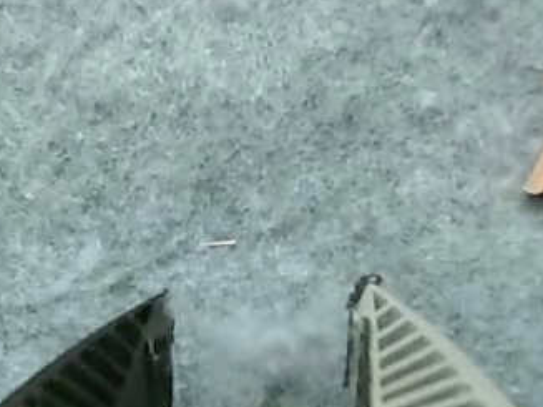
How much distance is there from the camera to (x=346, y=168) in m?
0.131

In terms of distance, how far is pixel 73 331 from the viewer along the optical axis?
0.138 m

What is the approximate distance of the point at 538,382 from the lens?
0.434 ft

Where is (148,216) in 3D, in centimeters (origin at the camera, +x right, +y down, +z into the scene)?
(-2.2, 0.2, 13.4)

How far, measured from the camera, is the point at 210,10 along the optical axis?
0.129 m

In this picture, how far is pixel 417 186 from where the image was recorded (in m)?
0.130

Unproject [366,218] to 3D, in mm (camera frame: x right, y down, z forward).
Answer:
(16, 3, 131)

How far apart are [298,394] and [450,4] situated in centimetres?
7.2

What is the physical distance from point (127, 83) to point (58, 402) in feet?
0.196

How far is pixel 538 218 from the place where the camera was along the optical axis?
129 millimetres

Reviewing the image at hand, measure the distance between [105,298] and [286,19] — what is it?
6.0 centimetres

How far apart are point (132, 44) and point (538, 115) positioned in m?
0.070

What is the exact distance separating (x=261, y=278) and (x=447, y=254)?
0.032m

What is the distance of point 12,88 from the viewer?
13.3cm

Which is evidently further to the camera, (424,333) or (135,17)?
(135,17)

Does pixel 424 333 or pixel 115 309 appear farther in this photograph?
pixel 115 309

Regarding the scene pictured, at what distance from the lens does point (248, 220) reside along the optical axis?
133mm

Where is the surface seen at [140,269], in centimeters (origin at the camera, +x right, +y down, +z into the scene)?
(-2.4, 1.2, 13.6)

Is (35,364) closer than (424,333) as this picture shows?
No

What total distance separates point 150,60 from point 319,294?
0.051 metres

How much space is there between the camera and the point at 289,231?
0.133m
